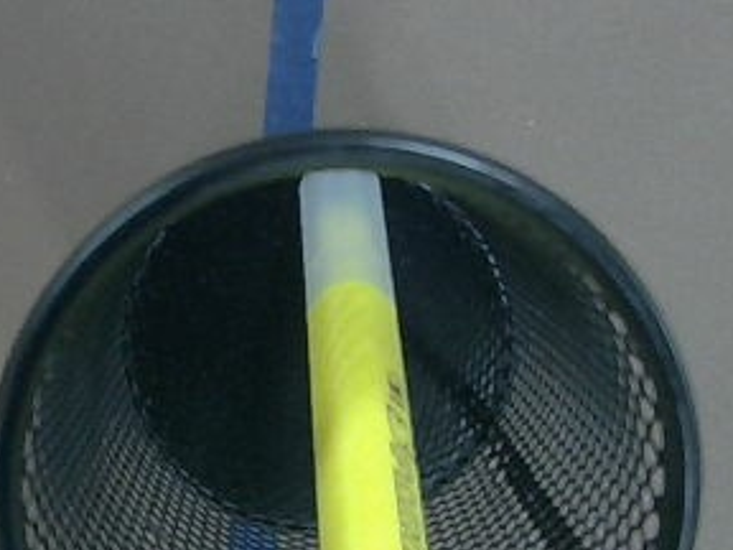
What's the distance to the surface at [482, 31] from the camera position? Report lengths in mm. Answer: 239 millimeters.
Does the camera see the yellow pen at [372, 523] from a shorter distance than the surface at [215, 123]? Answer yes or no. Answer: Yes.
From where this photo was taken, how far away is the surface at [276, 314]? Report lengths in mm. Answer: 241 millimeters.
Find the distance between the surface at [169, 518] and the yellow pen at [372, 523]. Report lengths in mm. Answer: 66 millimeters.
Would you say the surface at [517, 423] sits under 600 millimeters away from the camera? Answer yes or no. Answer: Yes.
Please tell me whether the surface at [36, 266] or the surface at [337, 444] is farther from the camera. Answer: The surface at [36, 266].
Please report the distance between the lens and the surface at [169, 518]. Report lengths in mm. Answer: 220 millimeters.
